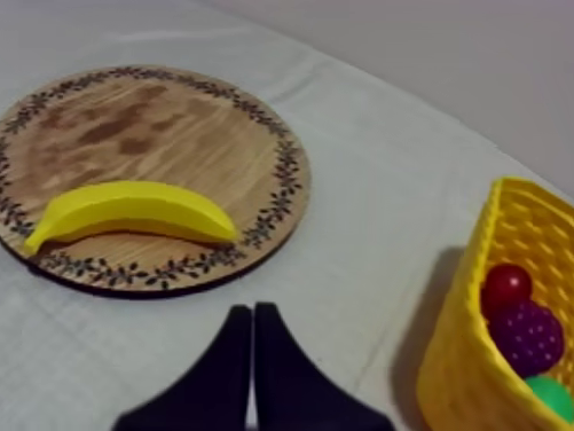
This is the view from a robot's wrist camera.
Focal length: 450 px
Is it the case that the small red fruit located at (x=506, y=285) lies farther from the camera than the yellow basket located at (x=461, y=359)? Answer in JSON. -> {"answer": true}
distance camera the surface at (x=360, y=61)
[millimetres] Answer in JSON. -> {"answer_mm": 627}
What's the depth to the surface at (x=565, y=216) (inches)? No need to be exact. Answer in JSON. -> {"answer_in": 13}
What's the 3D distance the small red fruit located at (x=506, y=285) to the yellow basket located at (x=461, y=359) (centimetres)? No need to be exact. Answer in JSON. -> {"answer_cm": 14}
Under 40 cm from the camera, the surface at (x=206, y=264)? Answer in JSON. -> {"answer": true}
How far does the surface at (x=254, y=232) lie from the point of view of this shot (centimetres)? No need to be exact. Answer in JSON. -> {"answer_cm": 34}
